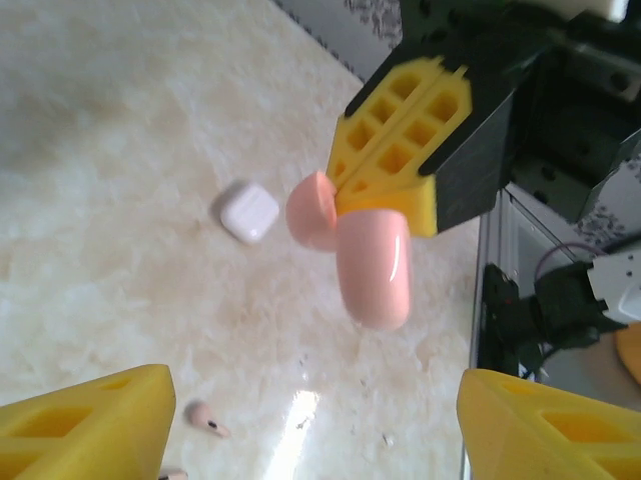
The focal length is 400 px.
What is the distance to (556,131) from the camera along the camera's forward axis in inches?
5.57

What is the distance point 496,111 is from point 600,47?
38mm

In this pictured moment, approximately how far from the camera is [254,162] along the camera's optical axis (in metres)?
0.419

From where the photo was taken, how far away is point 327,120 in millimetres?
519

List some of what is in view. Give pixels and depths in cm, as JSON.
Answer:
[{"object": "shut white case", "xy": [248, 210], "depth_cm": 36.4}]

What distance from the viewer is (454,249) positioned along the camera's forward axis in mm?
563

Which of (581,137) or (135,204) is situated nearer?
(581,137)

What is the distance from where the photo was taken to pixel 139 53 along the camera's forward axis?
391 millimetres

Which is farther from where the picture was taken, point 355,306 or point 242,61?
point 242,61

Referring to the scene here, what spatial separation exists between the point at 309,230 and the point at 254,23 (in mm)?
487

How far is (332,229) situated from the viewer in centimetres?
12.5

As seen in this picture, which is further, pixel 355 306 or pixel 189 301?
pixel 189 301

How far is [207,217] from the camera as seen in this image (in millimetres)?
360

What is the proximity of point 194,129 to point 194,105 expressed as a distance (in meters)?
0.031

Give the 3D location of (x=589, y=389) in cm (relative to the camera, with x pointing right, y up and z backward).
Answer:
(43.7, -23.2, -61.8)

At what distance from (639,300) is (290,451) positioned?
0.374 m

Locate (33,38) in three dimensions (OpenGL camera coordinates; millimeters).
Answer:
(-240, 175, -333)

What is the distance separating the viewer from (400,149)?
136mm
